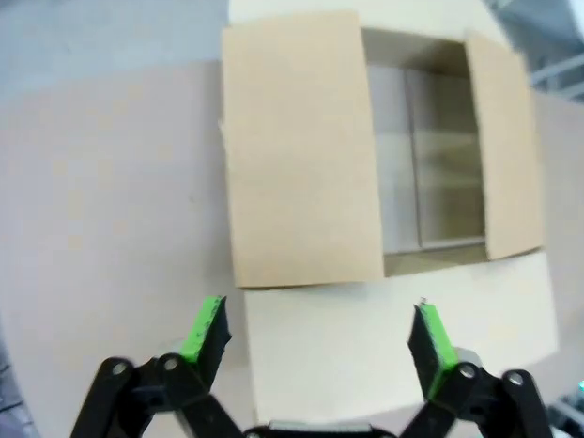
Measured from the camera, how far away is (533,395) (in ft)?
0.246

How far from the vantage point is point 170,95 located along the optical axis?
376 mm

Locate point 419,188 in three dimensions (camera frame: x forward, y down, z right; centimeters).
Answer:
(41.1, -3.9, 16.1)

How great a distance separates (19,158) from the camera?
13.71 inches

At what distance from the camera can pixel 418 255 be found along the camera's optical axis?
0.395m

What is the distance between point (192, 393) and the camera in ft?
0.272

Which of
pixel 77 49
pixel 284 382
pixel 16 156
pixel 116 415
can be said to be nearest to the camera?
pixel 116 415

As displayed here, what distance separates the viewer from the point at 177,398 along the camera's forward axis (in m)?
0.081

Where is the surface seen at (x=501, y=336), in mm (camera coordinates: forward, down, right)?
(293, 122, 219)

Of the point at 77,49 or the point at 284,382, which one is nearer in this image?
the point at 284,382

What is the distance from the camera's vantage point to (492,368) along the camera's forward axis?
0.282m

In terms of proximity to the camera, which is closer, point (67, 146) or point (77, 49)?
point (67, 146)

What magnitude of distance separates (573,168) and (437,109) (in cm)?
31.6

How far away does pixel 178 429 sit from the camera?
38.4 centimetres

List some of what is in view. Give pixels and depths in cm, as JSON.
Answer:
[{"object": "box", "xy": [302, 164], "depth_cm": 28.2}]

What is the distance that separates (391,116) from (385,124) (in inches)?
0.58

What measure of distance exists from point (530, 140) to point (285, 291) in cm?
31.9

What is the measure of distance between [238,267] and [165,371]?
193 mm
